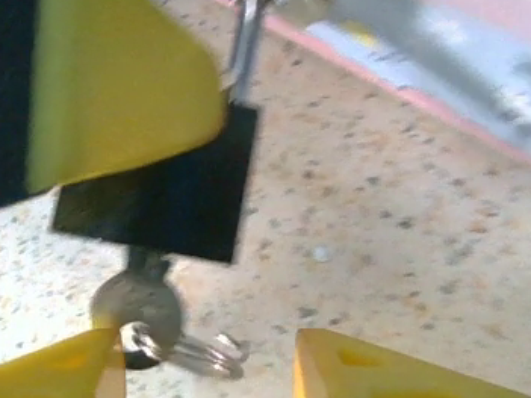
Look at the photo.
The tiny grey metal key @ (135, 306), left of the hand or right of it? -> left
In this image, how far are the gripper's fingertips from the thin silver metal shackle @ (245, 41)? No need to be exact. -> 5 cm
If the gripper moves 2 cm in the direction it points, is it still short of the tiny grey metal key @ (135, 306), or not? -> no
